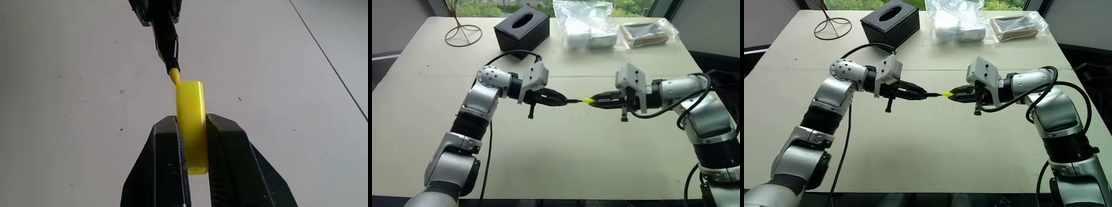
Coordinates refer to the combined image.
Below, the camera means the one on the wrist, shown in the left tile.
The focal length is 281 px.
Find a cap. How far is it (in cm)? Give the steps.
Pixel: (191, 126)
Edges: (189, 81), (195, 174)
Apparent size = sqrt((195 - 189)**2 + (174 - 81)**2) = 93 px
Physical size ~ 3.2 cm
Depth = focal length * physical size / apparent size = 281 * 3.2 / 93 = 9.7 cm
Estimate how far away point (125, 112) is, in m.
0.23
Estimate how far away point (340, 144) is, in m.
0.23
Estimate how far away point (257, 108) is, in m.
0.23
